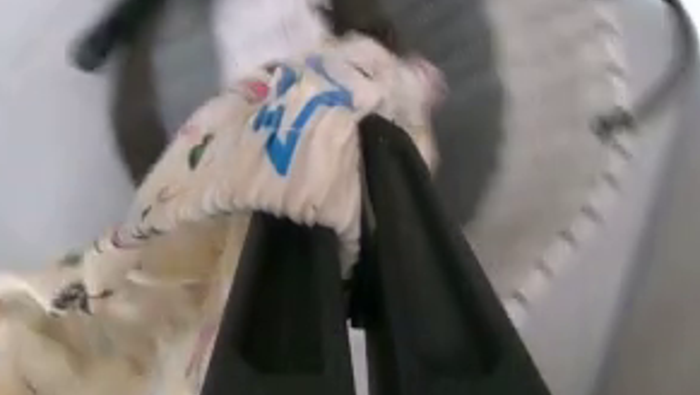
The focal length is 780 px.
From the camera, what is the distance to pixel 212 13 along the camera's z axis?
63.7 centimetres

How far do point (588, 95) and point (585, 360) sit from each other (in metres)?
0.694

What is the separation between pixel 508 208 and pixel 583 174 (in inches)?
3.05

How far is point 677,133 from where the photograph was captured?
58.08 inches

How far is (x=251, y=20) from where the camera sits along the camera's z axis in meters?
0.583

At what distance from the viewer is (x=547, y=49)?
29.71 inches

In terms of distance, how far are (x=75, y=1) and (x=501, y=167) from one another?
0.531 m

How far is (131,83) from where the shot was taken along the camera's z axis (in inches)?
34.02

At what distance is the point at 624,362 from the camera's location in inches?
50.53

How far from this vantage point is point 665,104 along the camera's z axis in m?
1.433

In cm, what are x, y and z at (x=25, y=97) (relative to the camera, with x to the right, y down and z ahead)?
(-37.3, -11.4, 85.1)

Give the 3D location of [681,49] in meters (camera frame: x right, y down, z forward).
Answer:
(0.515, -0.234, 1.258)

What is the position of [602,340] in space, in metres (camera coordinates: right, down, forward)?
(0.405, 0.230, 1.323)

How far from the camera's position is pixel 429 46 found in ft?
2.903

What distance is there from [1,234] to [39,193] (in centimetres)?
6.2

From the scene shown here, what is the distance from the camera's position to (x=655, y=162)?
4.710 feet
